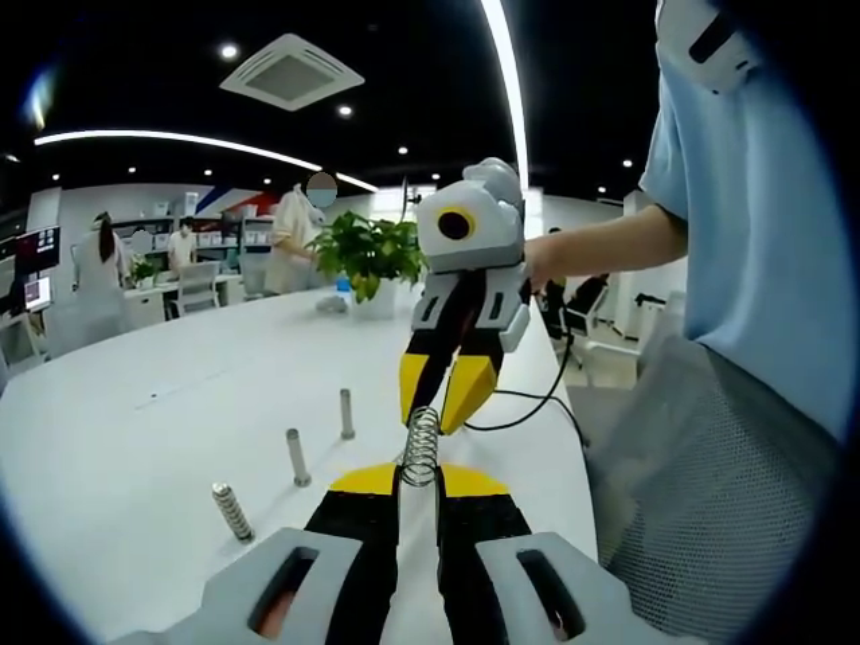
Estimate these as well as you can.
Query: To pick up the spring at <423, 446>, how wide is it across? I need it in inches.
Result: It's about 0.6 inches across.
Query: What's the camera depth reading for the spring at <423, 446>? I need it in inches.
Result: Its depth is about 5.1 inches.
